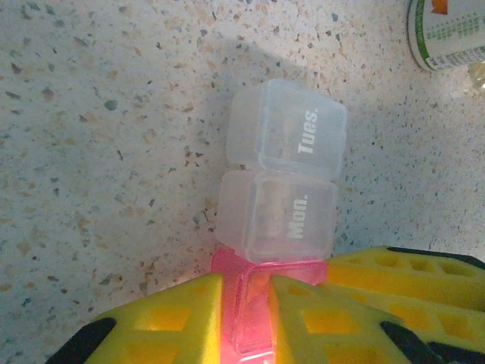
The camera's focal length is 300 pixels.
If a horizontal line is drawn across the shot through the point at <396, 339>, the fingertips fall above it.
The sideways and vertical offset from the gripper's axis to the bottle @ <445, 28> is 11 centimeters right and 7 centimeters up.
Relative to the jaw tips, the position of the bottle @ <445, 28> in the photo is higher.
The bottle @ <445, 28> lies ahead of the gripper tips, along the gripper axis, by 11 centimeters.
